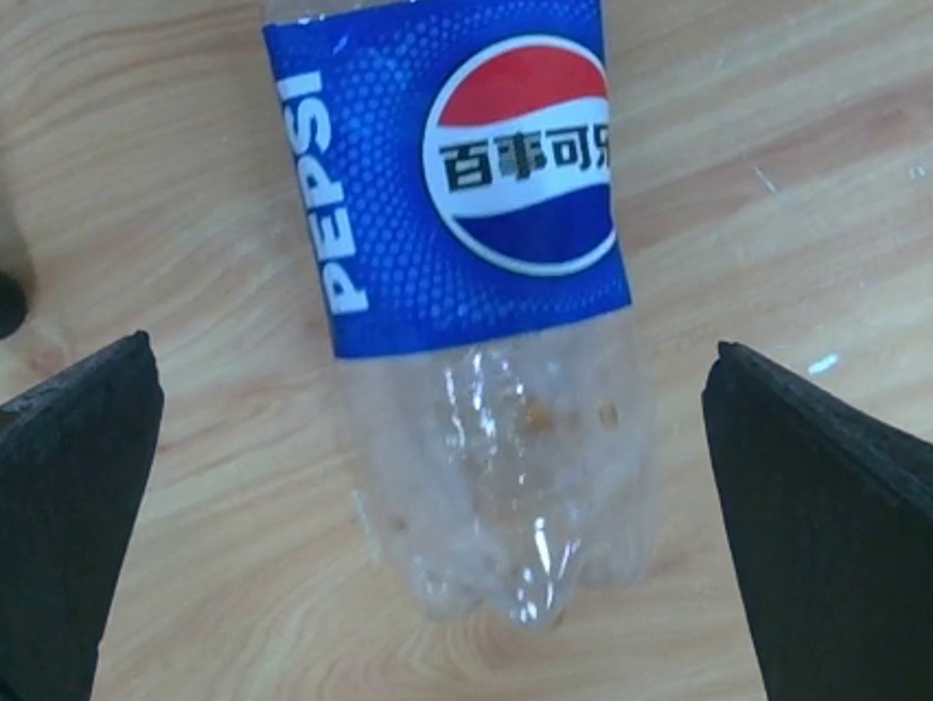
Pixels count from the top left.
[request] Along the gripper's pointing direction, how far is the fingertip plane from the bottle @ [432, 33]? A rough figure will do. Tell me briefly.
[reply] Close to 8 centimeters.
